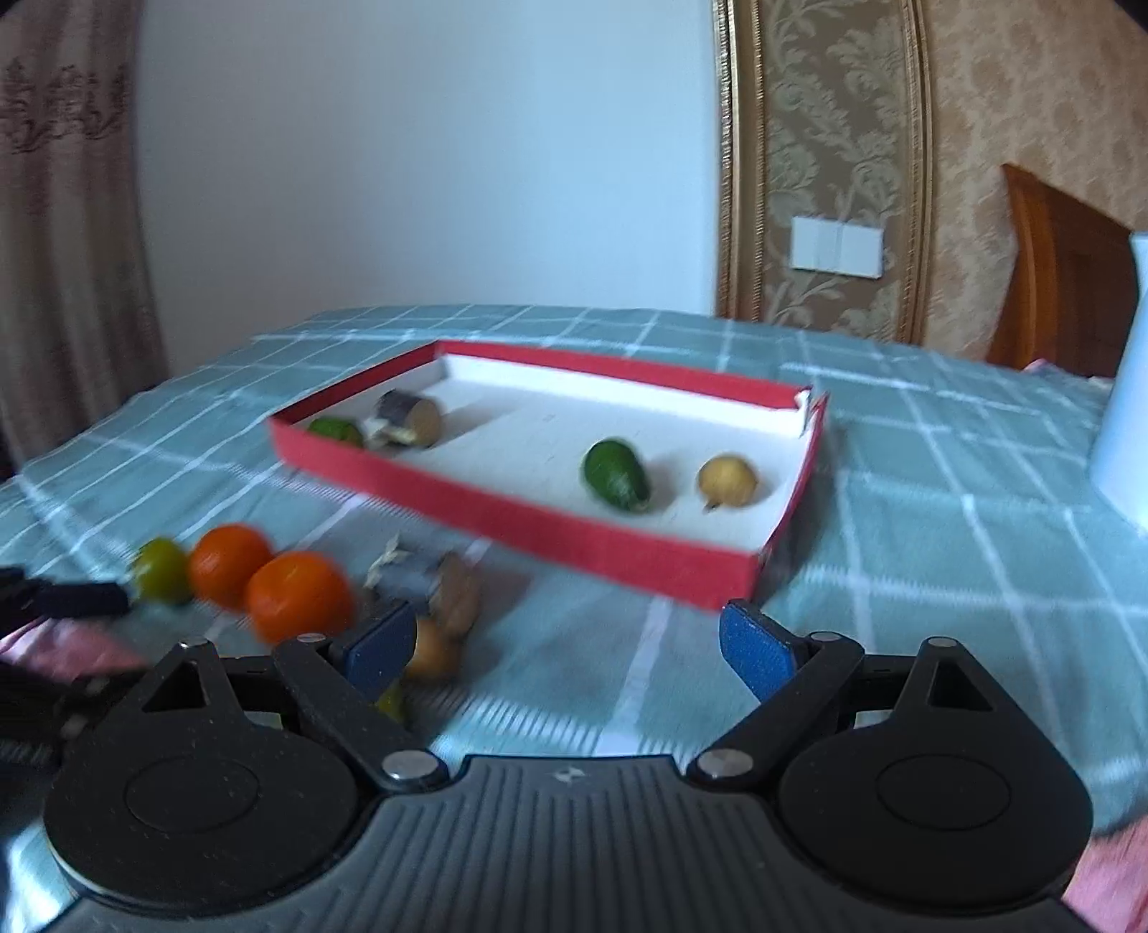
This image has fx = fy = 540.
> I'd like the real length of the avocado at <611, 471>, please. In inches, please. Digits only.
1.6
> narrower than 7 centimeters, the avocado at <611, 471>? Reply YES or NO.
YES
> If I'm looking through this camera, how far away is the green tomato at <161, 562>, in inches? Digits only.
7.7
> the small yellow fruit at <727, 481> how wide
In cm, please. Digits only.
3.0
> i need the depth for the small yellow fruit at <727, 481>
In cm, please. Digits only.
25.4
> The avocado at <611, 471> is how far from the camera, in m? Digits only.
0.261
